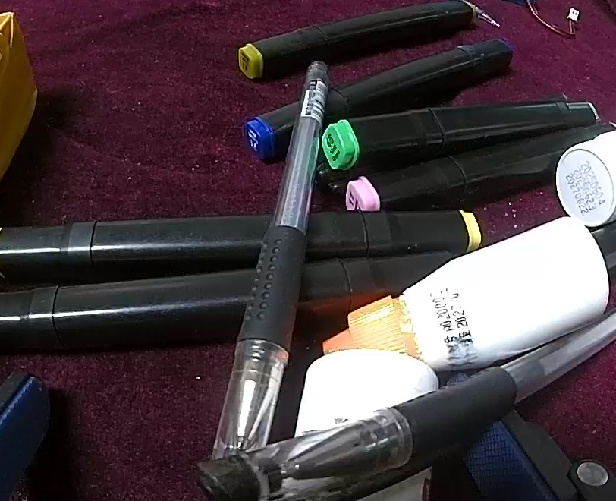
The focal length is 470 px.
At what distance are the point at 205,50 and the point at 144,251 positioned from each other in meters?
0.12

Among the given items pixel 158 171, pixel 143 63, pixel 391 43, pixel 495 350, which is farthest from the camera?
pixel 391 43

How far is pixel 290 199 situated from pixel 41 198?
8.9 cm

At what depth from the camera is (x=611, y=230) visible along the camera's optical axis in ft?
0.45

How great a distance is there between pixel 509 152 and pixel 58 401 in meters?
0.16

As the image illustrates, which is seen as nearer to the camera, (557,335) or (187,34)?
(557,335)

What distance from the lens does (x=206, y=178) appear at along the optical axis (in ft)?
0.50

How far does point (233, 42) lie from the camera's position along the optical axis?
20.1 cm

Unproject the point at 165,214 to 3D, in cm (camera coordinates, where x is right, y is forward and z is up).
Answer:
(-4.4, 14.1, 1.1)

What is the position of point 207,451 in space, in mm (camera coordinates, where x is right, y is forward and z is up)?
(-23, 103, -48)

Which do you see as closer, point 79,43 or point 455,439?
point 455,439

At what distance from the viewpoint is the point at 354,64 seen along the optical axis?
198 mm

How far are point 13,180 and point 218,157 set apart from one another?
3.01 inches

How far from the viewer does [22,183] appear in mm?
143

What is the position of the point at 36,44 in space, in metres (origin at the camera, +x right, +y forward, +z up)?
(-0.138, 0.196, 0.108)

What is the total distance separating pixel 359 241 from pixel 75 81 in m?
0.15

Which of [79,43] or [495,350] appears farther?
[79,43]

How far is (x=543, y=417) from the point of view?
11.4cm

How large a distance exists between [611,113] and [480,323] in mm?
192

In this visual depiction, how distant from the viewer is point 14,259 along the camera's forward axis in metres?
0.11

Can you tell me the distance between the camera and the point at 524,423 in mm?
86

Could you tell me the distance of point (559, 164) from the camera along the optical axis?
0.507 ft

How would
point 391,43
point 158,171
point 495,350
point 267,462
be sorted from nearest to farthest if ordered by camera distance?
1. point 267,462
2. point 495,350
3. point 158,171
4. point 391,43
